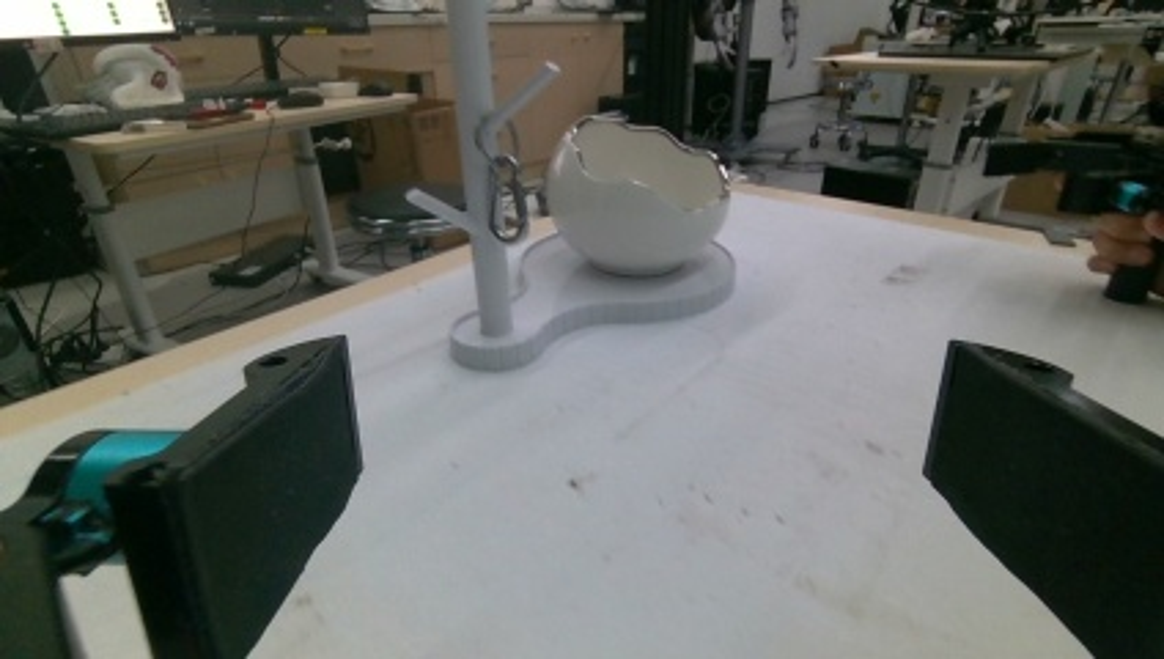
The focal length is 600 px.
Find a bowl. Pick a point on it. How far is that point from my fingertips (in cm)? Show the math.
Where the fingertips would meet: at (633, 369), depth: about 11.4 cm
Bowl: at (635, 185), depth: about 38.2 cm
Forward = object depth - fingertip depth = 38.2 - 11.4 = 26.8 cm
Right of the fingertips: about 2.4 cm
Down from the fingertips: about -10.0 cm
Total distance = sqrt(forward^2 + right^2 + down^2) = sqrt(26.8^2 + 2.4^2 + (-10.0)^2) = 28.7 cm
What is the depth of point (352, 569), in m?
0.22
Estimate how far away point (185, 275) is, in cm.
205.7
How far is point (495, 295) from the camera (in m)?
0.35
